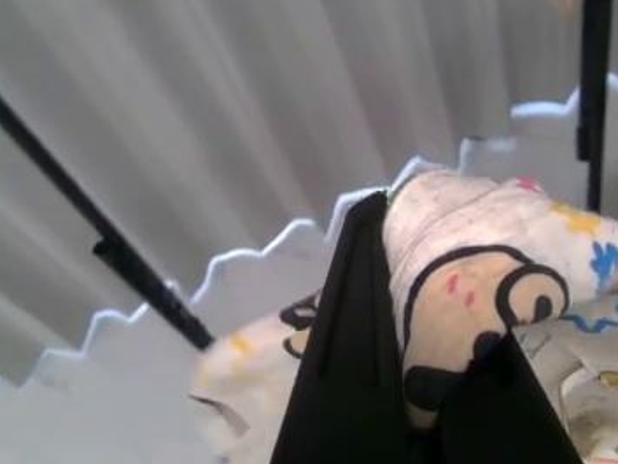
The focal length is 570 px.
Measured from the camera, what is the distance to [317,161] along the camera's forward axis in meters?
1.536

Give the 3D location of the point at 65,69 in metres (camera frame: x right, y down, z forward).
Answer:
(-0.488, -0.329, 1.175)

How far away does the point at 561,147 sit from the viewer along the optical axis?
5.108ft

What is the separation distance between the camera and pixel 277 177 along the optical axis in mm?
1523

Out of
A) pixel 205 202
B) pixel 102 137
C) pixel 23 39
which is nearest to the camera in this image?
pixel 23 39

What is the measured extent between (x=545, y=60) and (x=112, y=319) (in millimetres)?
1421

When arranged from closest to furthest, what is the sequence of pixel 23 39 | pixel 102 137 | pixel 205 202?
pixel 23 39
pixel 102 137
pixel 205 202

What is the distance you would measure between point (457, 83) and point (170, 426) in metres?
1.135

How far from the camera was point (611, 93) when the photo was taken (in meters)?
1.606

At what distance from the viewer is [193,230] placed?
157.7 centimetres

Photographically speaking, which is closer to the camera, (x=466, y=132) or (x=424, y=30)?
(x=424, y=30)

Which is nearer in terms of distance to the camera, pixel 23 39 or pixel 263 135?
pixel 23 39

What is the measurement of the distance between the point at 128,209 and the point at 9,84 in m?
0.402

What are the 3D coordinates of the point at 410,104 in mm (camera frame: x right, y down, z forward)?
(271, -337, 1488)

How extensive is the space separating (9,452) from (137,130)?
91.7 cm

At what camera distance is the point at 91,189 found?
4.489 ft

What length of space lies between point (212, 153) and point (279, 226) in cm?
33.7

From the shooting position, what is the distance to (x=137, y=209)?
1461 mm

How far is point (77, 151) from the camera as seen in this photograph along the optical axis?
1.302 metres

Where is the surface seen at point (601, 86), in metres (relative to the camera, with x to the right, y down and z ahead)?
(0.432, -0.215, 0.809)

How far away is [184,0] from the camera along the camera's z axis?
1151mm

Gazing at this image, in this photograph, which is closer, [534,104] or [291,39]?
[291,39]

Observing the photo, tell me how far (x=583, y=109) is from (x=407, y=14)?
57.8cm
